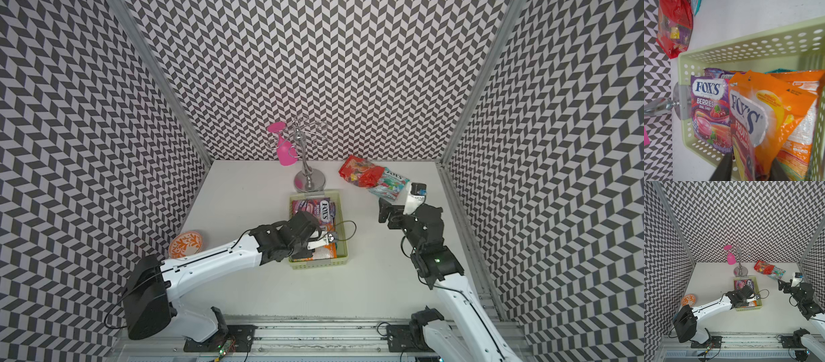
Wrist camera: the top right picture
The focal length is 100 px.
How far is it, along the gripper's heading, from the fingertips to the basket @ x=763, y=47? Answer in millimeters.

105

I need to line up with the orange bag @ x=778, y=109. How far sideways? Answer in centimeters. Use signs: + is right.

2.7

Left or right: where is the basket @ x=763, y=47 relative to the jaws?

right

